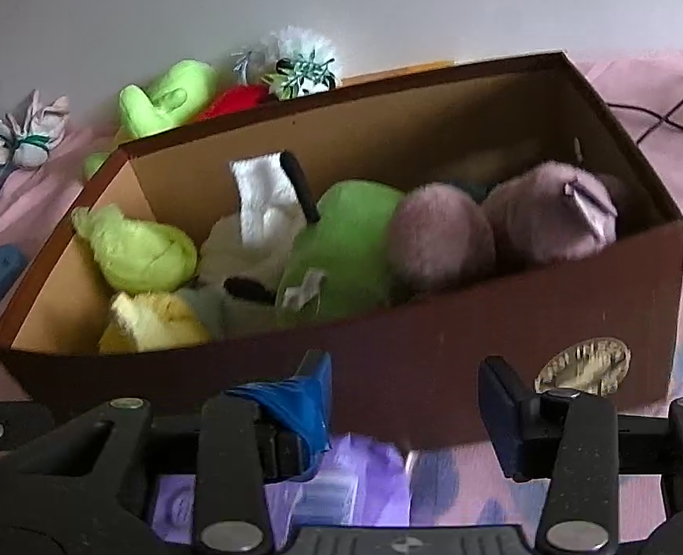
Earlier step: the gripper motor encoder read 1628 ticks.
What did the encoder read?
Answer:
The gripper motor encoder read 1628 ticks.
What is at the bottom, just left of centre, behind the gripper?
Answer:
It is a shiny purple soft package.
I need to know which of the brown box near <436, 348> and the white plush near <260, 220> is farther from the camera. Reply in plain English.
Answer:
My answer is the white plush.
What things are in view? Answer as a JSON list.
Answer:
["brown box", "plush toys", "purple soft package", "pink cloth", "black cable", "black gripper"]
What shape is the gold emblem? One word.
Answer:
Oval
